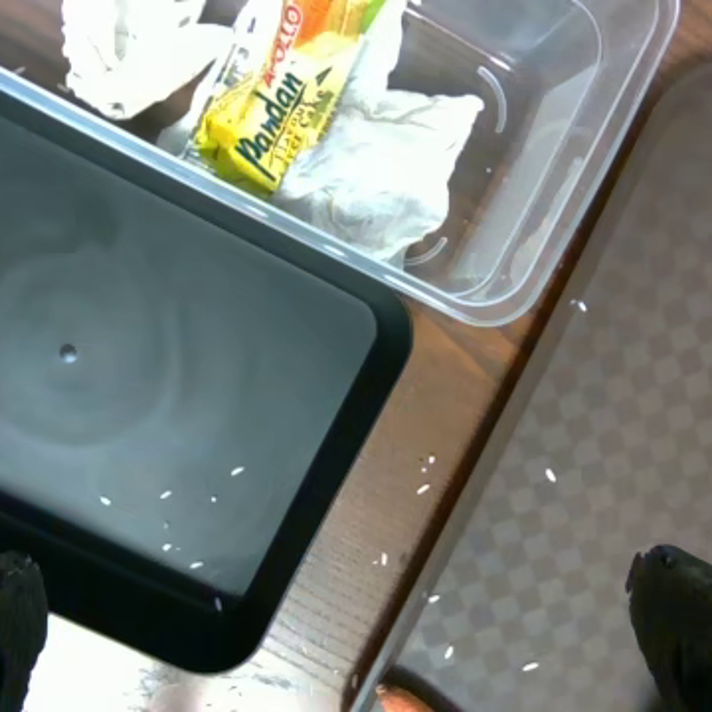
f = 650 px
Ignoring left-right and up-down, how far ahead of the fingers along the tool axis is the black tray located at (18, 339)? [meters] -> 0.198 m
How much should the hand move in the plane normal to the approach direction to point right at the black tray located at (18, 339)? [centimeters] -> Left 14.5 cm and down 5.1 cm
